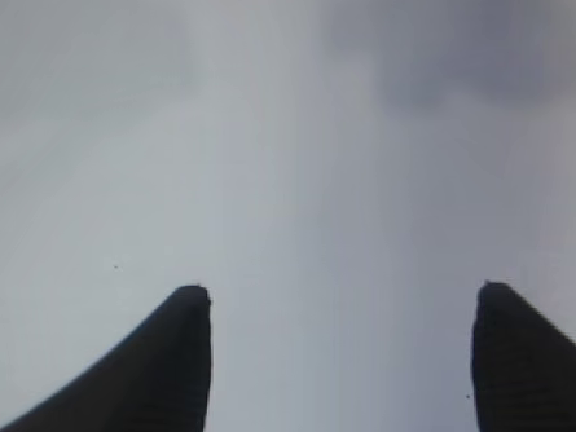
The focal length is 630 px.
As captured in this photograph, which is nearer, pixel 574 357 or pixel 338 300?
pixel 574 357

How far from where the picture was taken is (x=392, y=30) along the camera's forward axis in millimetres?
245

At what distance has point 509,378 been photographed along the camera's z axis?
0.099m

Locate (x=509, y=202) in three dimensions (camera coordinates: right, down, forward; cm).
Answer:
(9.2, -0.5, 26.0)

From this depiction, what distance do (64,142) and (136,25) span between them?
53mm

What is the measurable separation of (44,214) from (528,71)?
20.0cm

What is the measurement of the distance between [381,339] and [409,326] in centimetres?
1.3

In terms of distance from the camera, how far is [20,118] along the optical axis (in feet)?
0.813

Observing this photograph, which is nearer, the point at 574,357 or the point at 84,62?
the point at 574,357

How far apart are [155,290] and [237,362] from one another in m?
0.044

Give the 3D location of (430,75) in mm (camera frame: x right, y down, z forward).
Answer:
(57, -56, 249)

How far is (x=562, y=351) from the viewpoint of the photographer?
0.300ft

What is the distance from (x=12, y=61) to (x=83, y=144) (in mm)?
40

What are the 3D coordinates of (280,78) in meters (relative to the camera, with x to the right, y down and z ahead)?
(-0.003, -0.054, 0.247)

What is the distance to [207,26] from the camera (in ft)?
0.797

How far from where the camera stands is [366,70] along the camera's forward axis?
24.8 cm

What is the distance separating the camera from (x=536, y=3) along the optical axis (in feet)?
0.803

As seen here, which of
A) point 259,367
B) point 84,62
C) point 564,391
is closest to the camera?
point 564,391

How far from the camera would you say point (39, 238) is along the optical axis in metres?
0.256

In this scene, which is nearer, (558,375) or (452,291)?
(558,375)

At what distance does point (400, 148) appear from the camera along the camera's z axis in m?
0.254

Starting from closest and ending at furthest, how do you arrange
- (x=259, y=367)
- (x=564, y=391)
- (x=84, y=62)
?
(x=564, y=391) → (x=84, y=62) → (x=259, y=367)

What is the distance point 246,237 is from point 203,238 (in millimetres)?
17
